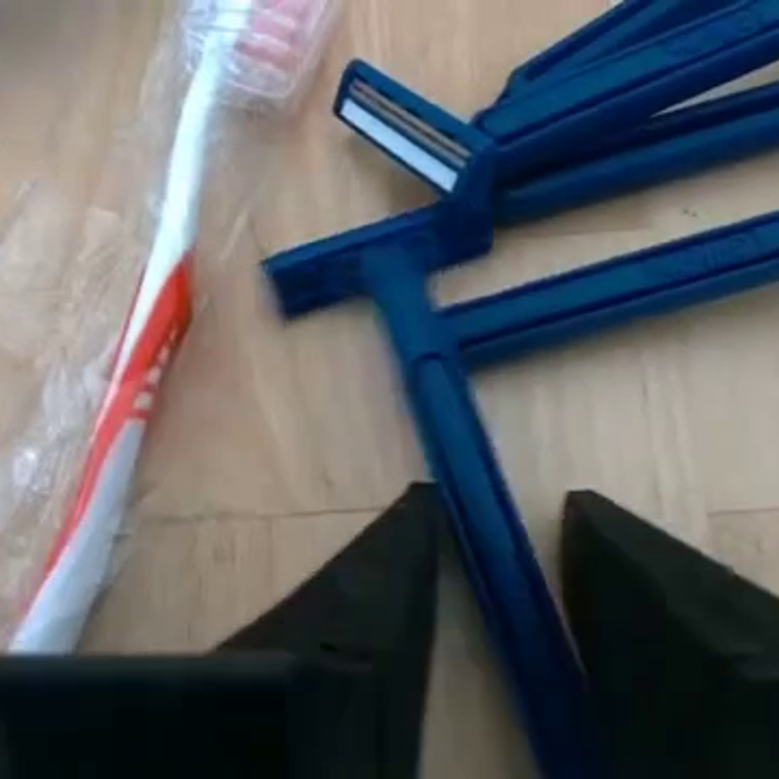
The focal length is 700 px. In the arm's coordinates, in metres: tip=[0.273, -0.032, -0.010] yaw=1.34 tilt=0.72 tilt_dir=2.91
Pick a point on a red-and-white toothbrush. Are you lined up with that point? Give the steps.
Red-and-white toothbrush: at (143, 371)
Going straight down, the gripper lands at: (495, 513)
Error right in the image ≈ -0.054 m
Error up in the image ≈ 0.019 m
Image right, in the arm's axes = (cos(yaw), sin(yaw)) = (cos(1.34), sin(1.34)) = (0.229, 0.973)
Image up, in the arm's axes = (-sin(yaw), cos(yaw)) = (-0.973, 0.229)
Move = error right * image right + error up * image up = -0.054 * (0.229, 0.973) + 0.019 * (-0.973, 0.229) = (-0.031, -0.048) m
Target = tip + move = (0.273, -0.032) + (-0.031, -0.048) = (0.242, -0.080) m
Distance to move = sqrt((-0.031)^2 + (-0.048)^2) = 0.057 m
Lined up (within 0.02 m)? 0.057 >= 0.02, so no
